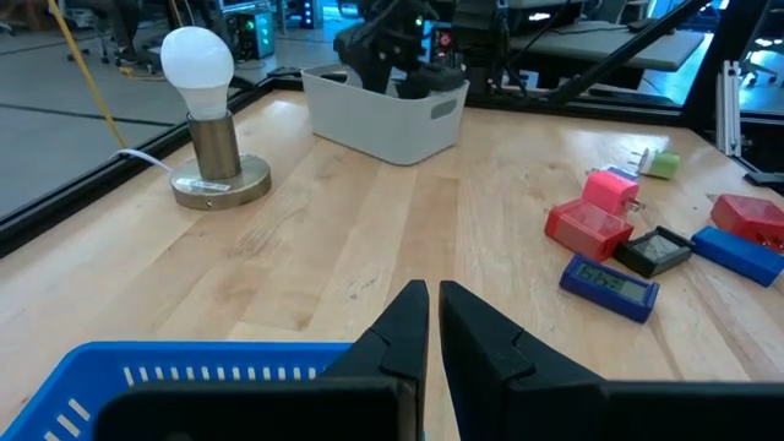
Looking at the image, does the bulb stand at (222, 179) sit to the right of the end effector? Yes or no?
no
Looking at the image, does the dark blue block at (725, 249) sit to the right of the end effector? Yes or no?
yes
where's the basket at (398, 129) from the tool tip, lateral vertical and depth
Answer in a sentence.
Expressed in the hand's own frame, the displacement to the basket at (398, 129) is 0.008 m to the left, 0.002 m up and 0.373 m forward.
How far ahead of the fingertips, along the gripper's axis, is the dark blue block at (725, 249)? Answer in a sentence.
Looking down the gripper's axis, the fingertips are behind the dark blue block at (725, 249) by 0.219 m.
Determine if the end effector, advanced 0.22 m along its pointing direction, would still be short of the bulb stand at (222, 179). Yes or no?
yes
